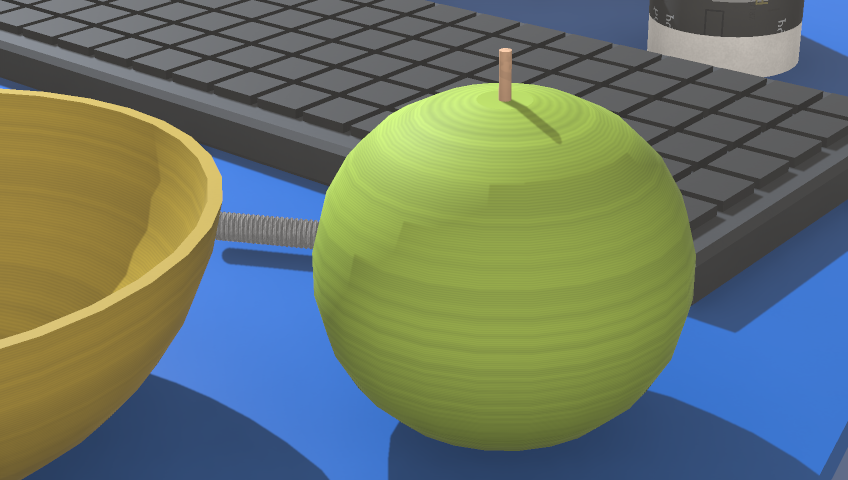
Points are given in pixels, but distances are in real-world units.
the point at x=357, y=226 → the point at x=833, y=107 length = 21 centimeters
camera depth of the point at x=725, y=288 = 40 centimeters
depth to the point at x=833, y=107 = 47 centimeters
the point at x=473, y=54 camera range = 52 centimeters
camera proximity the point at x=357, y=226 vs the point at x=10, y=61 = the point at x=357, y=226
